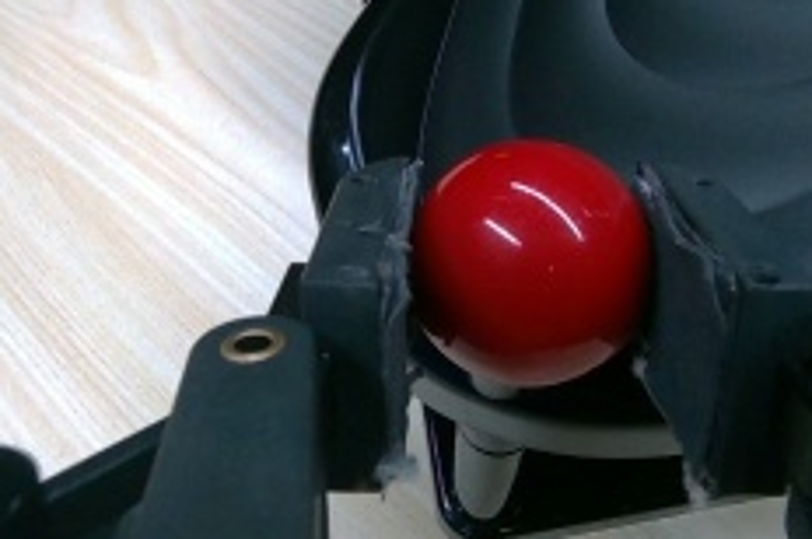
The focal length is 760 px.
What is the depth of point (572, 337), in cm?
8.8
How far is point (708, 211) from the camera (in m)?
0.088
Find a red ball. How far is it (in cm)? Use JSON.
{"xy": [533, 229], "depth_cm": 8.9}
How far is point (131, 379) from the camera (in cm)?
22.9
